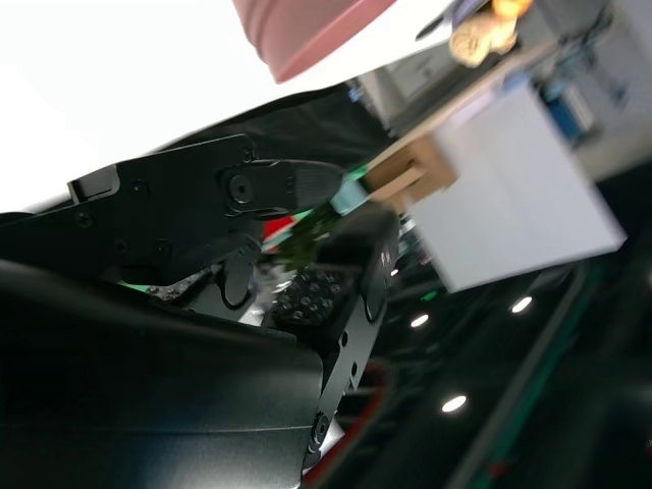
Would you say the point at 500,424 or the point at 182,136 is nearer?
the point at 182,136

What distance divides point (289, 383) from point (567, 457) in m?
2.649

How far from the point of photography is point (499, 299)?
356.4cm

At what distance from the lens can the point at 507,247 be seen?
2.139 meters

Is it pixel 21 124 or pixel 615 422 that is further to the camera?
pixel 615 422

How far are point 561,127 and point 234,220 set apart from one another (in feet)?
7.326

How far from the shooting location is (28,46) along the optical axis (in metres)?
0.242

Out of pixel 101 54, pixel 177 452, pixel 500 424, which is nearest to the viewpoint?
pixel 177 452

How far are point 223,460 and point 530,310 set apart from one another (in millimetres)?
3612

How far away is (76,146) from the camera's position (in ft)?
1.269

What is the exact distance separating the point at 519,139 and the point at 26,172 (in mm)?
1925

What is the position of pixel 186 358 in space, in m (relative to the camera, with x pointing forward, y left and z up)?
(0.064, 0.022, -0.018)

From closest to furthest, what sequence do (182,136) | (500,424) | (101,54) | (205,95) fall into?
(101,54), (205,95), (182,136), (500,424)

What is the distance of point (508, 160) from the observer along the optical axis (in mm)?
1921

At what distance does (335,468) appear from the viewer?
9.919 feet

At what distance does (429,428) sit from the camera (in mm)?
2841

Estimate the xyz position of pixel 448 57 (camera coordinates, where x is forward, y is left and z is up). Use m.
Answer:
(1.623, -0.489, 0.771)

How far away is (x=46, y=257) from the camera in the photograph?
6.8 cm

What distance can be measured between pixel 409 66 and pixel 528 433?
7.121 feet

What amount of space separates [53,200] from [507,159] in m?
1.912

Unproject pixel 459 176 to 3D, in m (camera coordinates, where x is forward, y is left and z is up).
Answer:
(2.134, -0.698, 0.373)

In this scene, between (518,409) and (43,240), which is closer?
(43,240)

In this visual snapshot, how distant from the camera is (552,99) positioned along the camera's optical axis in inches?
74.07
